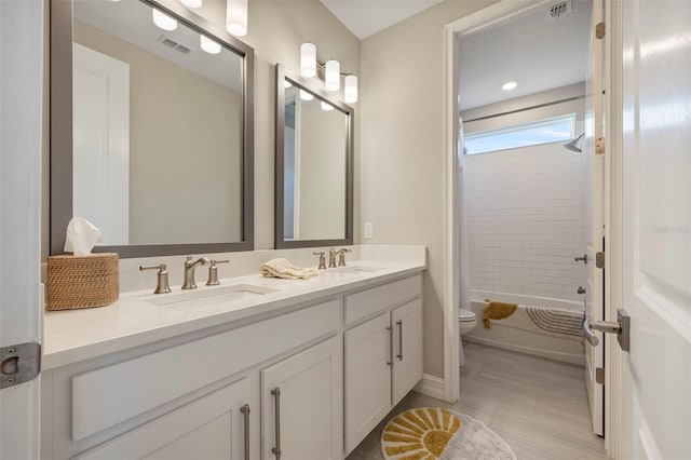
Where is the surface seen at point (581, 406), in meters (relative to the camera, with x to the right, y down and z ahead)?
(1.46, 1.09, 1.84)

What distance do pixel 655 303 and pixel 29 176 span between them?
32.1 inches

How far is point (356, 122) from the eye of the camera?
230 centimetres

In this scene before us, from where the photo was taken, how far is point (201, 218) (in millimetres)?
1345

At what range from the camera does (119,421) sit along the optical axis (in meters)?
0.63

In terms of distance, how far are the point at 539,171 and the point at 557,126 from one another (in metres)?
0.48

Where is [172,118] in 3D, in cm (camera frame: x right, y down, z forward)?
(-74, -48, 127)

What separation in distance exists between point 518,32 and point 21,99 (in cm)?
291

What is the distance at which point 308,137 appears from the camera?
6.35ft

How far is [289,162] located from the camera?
5.82 feet

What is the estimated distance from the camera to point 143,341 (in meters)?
0.65

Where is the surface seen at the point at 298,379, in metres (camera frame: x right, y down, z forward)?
(-0.16, 0.52, 1.04)

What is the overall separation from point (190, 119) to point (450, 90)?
1540 millimetres

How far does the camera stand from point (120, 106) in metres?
1.11

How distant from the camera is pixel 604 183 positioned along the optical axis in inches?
58.6

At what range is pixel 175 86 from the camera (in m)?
1.27

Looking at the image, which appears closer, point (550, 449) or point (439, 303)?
point (550, 449)

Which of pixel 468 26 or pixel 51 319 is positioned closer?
pixel 51 319

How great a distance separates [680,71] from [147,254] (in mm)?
1420

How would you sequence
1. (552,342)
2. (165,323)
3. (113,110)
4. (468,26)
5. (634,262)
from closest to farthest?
(634,262) < (165,323) < (113,110) < (468,26) < (552,342)

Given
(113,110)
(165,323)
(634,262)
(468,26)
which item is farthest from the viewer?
(468,26)

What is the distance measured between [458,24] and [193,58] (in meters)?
1.58
